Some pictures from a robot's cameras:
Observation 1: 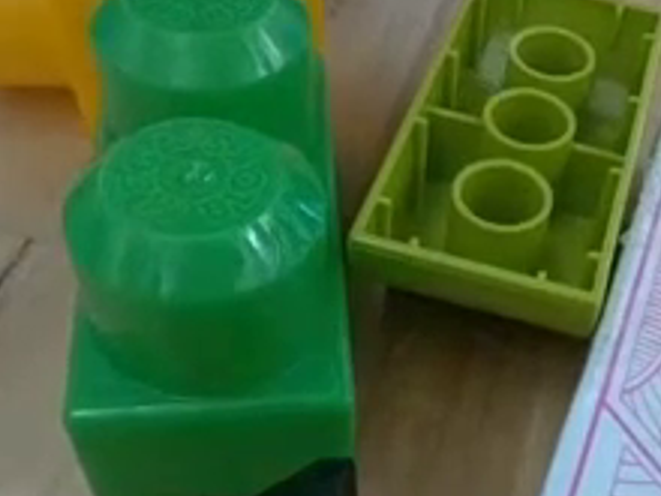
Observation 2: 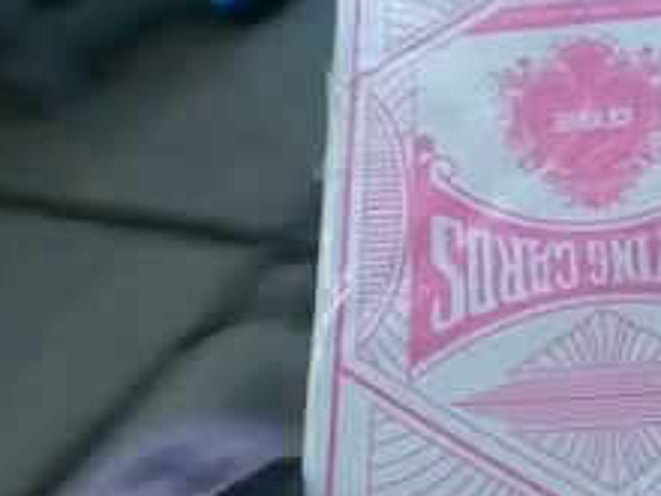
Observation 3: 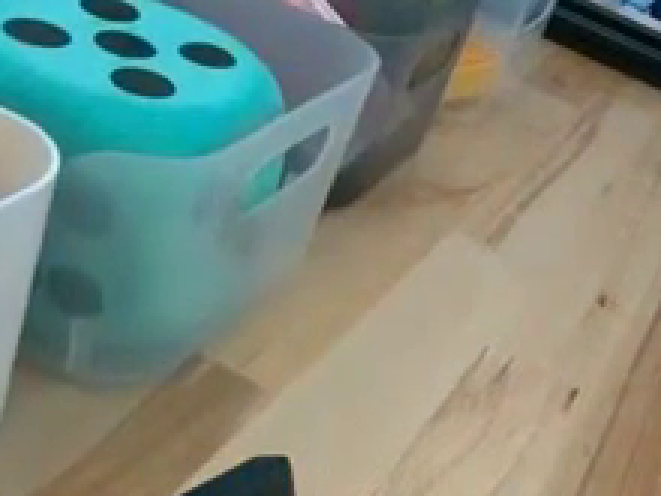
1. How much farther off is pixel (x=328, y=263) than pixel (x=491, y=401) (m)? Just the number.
0.053
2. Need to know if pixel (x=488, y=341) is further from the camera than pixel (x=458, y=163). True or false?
False
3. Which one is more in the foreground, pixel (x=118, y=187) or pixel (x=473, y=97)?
pixel (x=118, y=187)
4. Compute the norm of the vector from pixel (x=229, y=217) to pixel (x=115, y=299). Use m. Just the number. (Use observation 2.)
0.344
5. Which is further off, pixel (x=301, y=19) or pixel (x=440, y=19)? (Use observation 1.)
pixel (x=440, y=19)
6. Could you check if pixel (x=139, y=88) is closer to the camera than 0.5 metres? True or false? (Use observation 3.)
True
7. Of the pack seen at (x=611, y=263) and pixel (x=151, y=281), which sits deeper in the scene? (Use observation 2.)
pixel (x=151, y=281)
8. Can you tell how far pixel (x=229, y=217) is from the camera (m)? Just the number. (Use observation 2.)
2.599
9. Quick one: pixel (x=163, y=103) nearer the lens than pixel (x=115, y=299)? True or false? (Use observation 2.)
False
